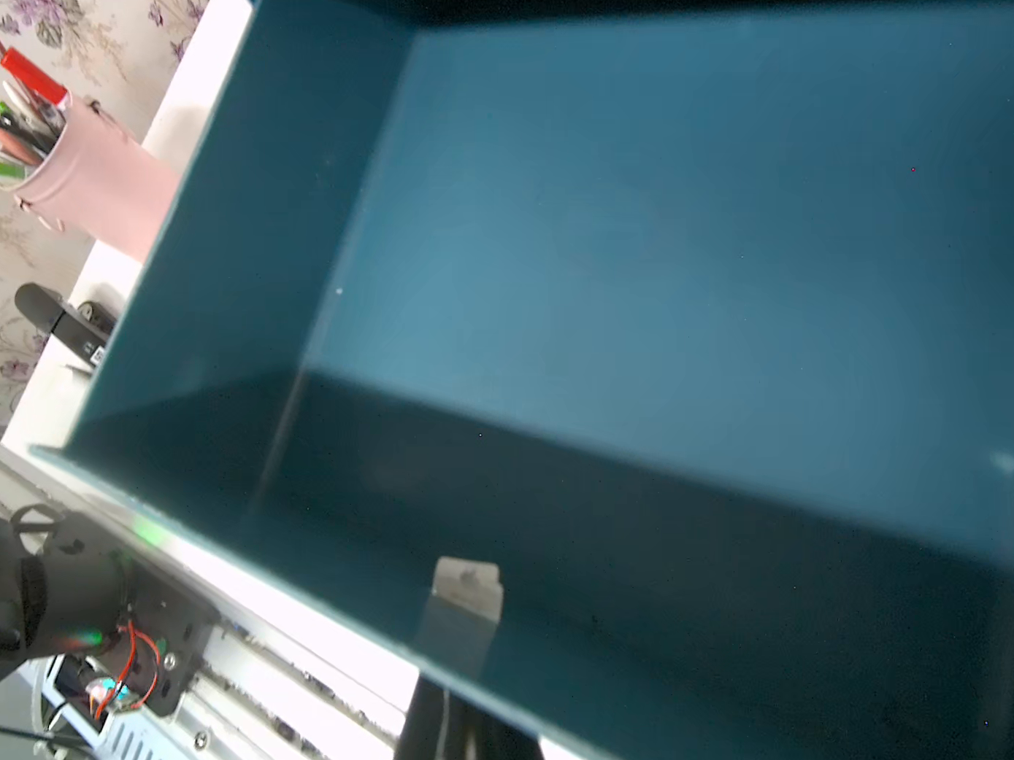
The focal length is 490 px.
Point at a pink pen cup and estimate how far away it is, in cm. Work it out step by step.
Location: (104, 187)
Endpoints: (75, 226), (137, 141)
Apparent size = √((137 − 75)² + (226 − 141)²) = 105 px
Physical size ≈ 8.5 cm
Depth = focal length × physical size / apparent size = 490 × 8.5 / 105 = 39.7 cm
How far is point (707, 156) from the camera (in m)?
0.127
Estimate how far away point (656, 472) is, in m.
0.120
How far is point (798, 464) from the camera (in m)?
0.111
